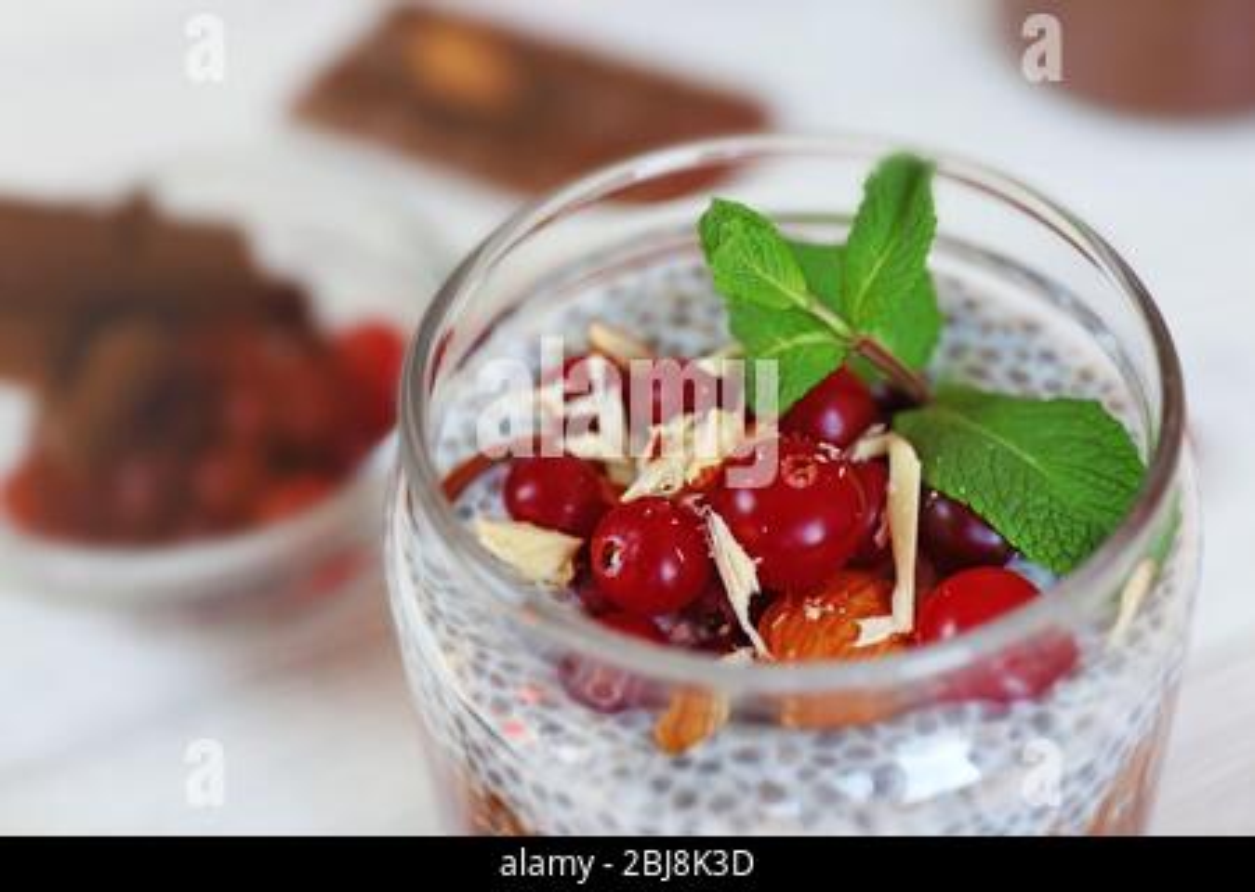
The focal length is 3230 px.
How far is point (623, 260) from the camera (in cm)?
37.2
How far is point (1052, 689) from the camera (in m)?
0.311
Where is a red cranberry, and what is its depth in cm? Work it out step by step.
Pixel: (983, 609)
Edge pixels: (941, 583), (1047, 689)
Size in pixels = √((1047 - 941)² + (689 - 583)²) = 150 px
Real size ≈ 1.5 cm
Distance = focal length × real size / size in pixels = 3230 × 1.5 / 150 = 32.3 cm
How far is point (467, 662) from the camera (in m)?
0.321
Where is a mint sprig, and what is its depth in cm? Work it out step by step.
Pixel: (896, 335)
Edge pixels: (718, 202), (1108, 531)
Size in pixels = √((1108 - 718)² + (531 - 202)²) = 510 px
Real size ≈ 5.3 cm
Distance = focal length × real size / size in pixels = 3230 × 5.3 / 510 = 33.6 cm
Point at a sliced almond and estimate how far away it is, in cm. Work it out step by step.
Pixel: (904, 528)
Edge pixels: (902, 439), (904, 631)
Size in pixels = √((904 - 902)² + (631 - 439)²) = 192 px
Real size ≈ 2.0 cm
Distance = focal length × real size / size in pixels = 3230 × 2.0 / 192 = 33.6 cm
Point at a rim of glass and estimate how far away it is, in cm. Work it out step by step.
Pixel: (829, 670)
Edge pixels: (405, 436), (1181, 425)
Size in pixels = √((1181 - 405)² + (436 - 425)²) = 776 px
Real size ≈ 7.4 cm
Distance = focal length × real size / size in pixels = 3230 × 7.4 / 776 = 30.8 cm
